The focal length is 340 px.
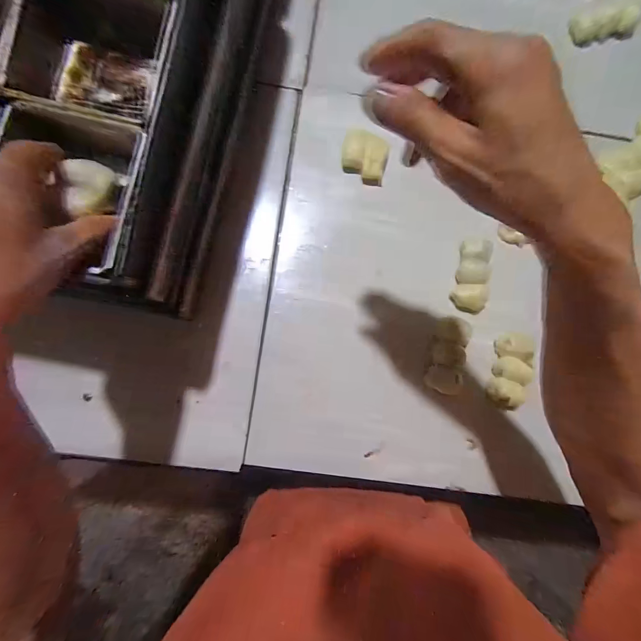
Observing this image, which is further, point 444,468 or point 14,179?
point 444,468

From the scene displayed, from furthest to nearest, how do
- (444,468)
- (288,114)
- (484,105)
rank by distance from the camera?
(288,114)
(444,468)
(484,105)

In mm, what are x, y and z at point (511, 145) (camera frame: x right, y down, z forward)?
(88, -81, 156)

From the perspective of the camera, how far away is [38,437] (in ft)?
0.76

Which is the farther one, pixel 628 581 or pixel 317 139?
pixel 317 139

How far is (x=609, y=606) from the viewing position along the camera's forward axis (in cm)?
20.0

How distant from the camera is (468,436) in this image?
1.370ft

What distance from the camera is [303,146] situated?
0.45 m

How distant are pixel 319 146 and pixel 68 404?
1.661 ft

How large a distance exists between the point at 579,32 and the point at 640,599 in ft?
2.14

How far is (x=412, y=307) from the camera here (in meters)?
0.43

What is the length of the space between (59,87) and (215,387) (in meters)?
0.31

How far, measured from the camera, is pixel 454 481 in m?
0.41

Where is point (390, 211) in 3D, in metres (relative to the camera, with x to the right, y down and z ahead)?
(0.085, -0.133, 0.412)

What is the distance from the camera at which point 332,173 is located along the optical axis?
444 mm

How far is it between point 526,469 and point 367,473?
18.9cm

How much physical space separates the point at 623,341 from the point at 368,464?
0.30m

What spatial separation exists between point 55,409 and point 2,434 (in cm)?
31.9

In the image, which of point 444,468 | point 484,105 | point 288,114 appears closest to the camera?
point 484,105

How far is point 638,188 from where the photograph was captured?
45.8cm

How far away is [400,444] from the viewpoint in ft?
1.35

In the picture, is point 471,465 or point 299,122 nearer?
point 471,465

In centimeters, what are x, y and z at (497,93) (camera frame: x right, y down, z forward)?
(8.0, -10.2, 15.2)
